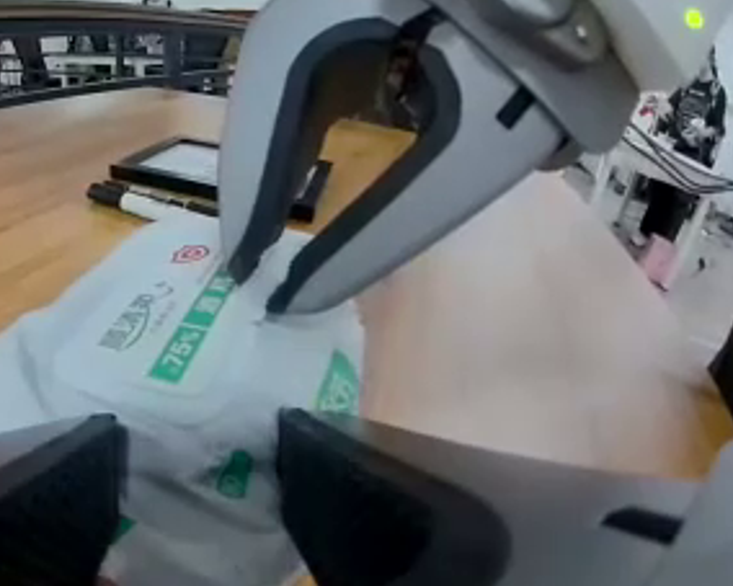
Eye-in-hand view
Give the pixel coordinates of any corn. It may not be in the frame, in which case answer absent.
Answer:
absent
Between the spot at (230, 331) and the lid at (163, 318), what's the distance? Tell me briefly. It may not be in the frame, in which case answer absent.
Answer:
About 2.2 centimetres, straight-line.
